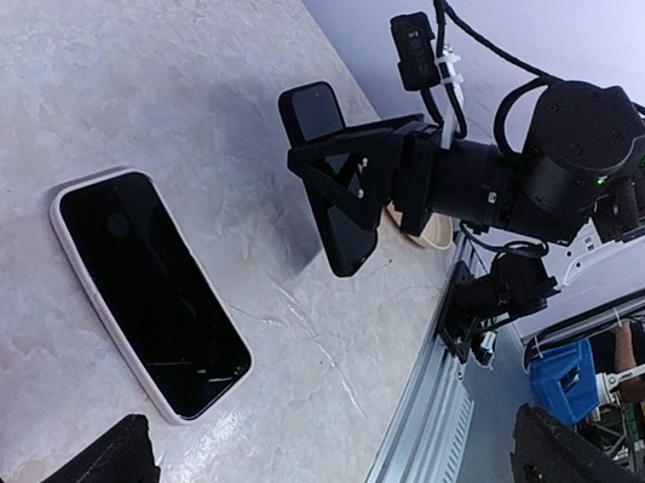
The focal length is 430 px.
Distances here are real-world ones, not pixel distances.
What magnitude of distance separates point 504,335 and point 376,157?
1.945ft

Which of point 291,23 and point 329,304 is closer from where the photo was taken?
point 329,304

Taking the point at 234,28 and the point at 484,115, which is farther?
the point at 484,115

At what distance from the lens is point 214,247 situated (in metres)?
0.299

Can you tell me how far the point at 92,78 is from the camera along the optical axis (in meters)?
0.263

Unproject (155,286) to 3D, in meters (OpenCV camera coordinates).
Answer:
(-0.097, 0.026, 0.234)

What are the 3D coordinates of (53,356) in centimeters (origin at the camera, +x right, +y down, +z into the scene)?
(-13.4, 5.8, 18.0)

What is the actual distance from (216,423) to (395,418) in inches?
7.85

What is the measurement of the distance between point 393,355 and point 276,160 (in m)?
0.226

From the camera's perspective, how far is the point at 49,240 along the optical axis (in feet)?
0.662

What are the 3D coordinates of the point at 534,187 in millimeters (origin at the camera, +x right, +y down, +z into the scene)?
(118, -30, 217)

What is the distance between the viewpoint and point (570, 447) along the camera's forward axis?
0.229 feet

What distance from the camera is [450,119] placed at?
0.258m

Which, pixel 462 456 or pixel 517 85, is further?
pixel 517 85

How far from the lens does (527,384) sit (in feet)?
2.393

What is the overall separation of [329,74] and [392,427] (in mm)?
478

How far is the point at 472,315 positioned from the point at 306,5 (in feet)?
2.038

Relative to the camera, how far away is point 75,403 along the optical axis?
0.179m

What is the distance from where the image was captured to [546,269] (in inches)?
20.79

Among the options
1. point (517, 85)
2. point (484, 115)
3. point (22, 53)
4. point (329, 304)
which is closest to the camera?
point (22, 53)

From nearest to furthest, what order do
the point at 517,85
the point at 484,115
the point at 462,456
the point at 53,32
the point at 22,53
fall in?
1. the point at 22,53
2. the point at 53,32
3. the point at 462,456
4. the point at 517,85
5. the point at 484,115

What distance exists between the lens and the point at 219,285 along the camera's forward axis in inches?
11.33

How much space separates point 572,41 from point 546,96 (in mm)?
534
